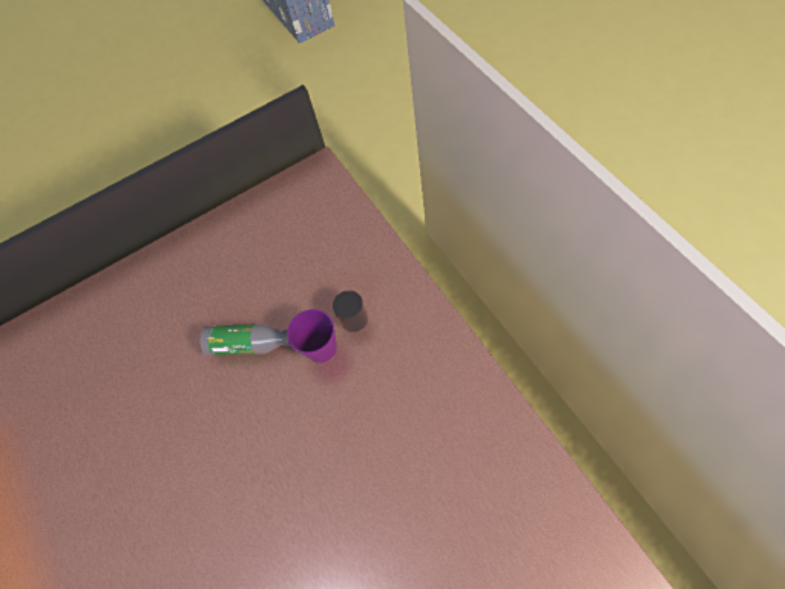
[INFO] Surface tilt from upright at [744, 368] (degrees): 0 degrees
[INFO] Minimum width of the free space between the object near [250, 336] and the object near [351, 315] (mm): 93 mm
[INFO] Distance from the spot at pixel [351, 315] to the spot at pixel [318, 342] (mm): 104 mm
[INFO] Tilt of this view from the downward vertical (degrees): 28 degrees
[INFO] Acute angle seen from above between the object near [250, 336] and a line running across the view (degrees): 1 degree
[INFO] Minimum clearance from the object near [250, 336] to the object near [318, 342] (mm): 19 mm
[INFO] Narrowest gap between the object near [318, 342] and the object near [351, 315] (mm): 17 mm
